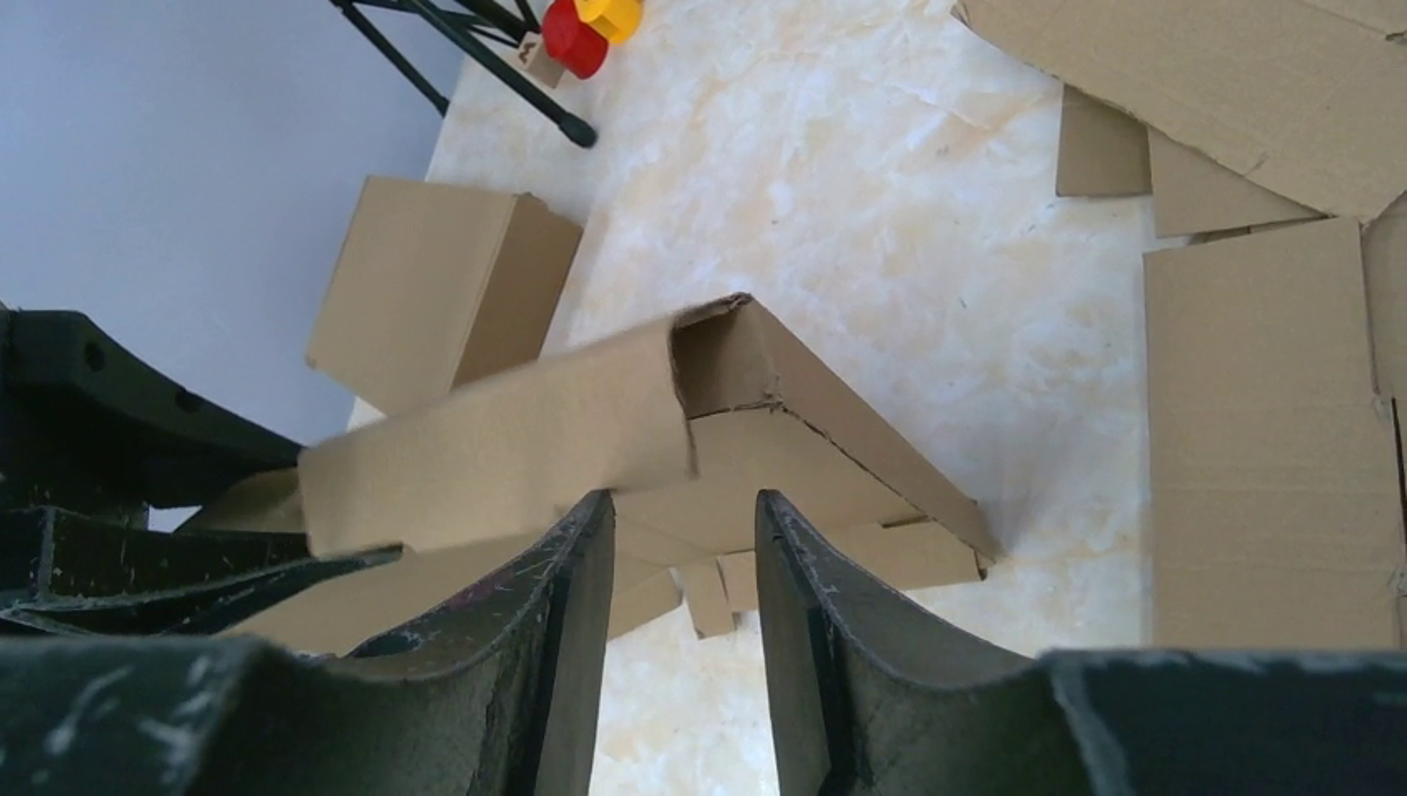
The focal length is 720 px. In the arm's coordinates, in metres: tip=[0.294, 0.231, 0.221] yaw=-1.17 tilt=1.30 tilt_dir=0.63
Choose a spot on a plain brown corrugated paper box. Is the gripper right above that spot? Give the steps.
Plain brown corrugated paper box: at (1276, 501)
Where the gripper would land: (998, 584)
Gap right in the image ≈ 0.099 m
Gap up in the image ≈ 0.016 m
Image right, in the arm's axes = (cos(yaw), sin(yaw)) = (cos(-1.17), sin(-1.17)) = (0.390, -0.921)
Image up, in the arm's axes = (-sin(yaw), cos(yaw)) = (0.921, 0.390)
Move = gap right × image right + gap up × image up = 0.099 × (0.390, -0.921) + 0.016 × (0.921, 0.390) = (0.053, -0.085) m
Goal = tip + move = (0.294, 0.231) + (0.053, -0.085) = (0.347, 0.146) m
Length of the move = √(0.053² + (-0.085)²) = 0.100 m
Lined up (within 0.02 m)? 0.100 ≥ 0.02, so no
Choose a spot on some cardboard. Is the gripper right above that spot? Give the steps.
Cardboard: at (437, 310)
Where the gripper would land: (998, 584)
Gap right in the image ≈ -0.348 m
Gap up in the image ≈ 0.208 m
Image right, in the arm's axes = (cos(yaw), sin(yaw)) = (cos(-1.17), sin(-1.17)) = (0.390, -0.921)
Image up, in the arm's axes = (-sin(yaw), cos(yaw)) = (0.921, 0.390)
Move = gap right × image right + gap up × image up = -0.348 × (0.390, -0.921) + 0.208 × (0.921, 0.390) = (0.056, 0.402) m
Goal = tip + move = (0.294, 0.231) + (0.056, 0.402) = (0.350, 0.633) m
Length of the move = √(0.056² + 0.402²) = 0.406 m
Lined up (within 0.02 m)? 0.406 ≥ 0.02, so no
